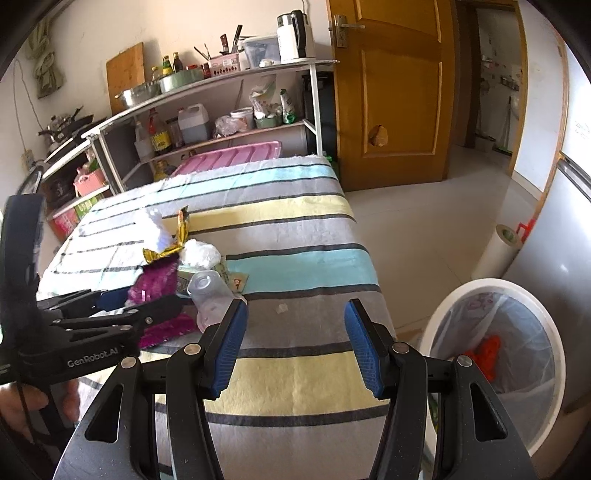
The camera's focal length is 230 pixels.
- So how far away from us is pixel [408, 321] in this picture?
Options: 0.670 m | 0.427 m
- 0.670 m
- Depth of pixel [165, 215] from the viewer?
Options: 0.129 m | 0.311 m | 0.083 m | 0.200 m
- 0.311 m
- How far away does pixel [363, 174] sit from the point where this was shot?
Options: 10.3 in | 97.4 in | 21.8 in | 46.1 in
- 46.1 in
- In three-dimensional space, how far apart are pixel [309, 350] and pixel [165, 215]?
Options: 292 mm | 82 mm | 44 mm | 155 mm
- 292 mm
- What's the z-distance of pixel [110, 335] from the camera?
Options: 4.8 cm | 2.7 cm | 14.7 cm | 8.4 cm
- 8.4 cm
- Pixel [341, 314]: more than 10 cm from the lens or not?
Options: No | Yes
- Yes
